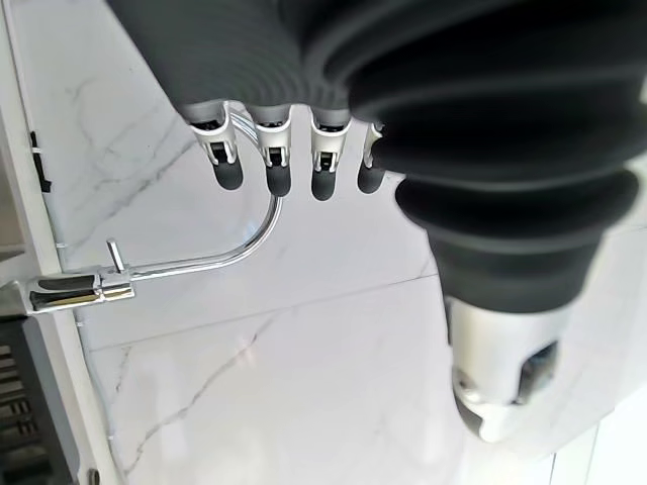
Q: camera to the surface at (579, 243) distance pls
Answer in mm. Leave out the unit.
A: 51
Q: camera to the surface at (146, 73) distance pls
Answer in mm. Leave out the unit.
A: 453
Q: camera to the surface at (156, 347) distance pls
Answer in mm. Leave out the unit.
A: 524
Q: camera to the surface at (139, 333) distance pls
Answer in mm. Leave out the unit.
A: 509
